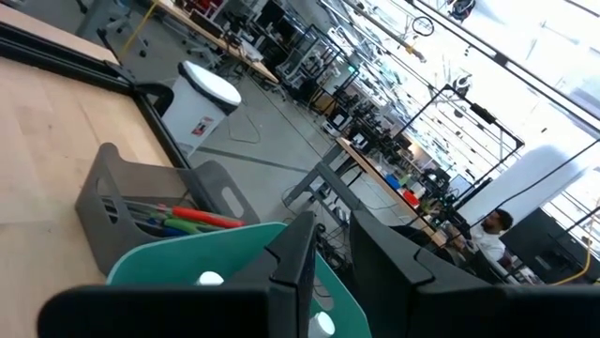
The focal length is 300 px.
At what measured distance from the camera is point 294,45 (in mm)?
5094

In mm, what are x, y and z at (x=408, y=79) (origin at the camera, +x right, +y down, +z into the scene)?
(1615, -1388, 4555)

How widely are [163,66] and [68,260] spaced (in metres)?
3.515

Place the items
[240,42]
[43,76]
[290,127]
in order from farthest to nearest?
[290,127] > [240,42] > [43,76]

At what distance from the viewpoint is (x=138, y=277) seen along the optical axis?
0.739 feet

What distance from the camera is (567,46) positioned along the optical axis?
127.53 inches

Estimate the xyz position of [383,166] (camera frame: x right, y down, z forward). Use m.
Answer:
(0.778, -0.043, 2.857)

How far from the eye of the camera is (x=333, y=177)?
2740 mm

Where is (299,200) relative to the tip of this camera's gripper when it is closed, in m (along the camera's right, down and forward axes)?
(-0.031, 0.286, 3.057)

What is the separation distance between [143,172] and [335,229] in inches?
109.32

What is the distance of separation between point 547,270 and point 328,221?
179.2 cm

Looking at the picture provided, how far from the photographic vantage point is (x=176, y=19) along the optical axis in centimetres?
210.1

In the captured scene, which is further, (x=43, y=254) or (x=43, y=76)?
(x=43, y=76)

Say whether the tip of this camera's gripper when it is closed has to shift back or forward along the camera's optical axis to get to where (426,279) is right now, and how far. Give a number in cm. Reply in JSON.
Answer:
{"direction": "back", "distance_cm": 5.0}

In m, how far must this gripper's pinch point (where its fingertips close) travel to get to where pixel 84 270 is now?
0.308

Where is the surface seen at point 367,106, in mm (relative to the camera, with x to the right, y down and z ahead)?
(1053, -1038, 4860)

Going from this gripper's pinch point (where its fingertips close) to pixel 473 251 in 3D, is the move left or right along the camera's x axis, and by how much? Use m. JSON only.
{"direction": "right", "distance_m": 1.401}

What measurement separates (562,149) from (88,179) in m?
4.640

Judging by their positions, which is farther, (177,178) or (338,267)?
(338,267)

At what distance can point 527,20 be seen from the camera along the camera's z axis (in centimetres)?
331.8

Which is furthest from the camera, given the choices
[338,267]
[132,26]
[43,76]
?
[132,26]

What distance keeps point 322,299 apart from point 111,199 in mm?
275

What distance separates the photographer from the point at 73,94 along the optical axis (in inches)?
19.37

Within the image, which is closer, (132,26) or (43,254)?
(43,254)

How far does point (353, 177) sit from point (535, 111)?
8.300ft

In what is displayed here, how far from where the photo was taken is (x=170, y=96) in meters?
0.678

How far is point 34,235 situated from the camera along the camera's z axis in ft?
0.954
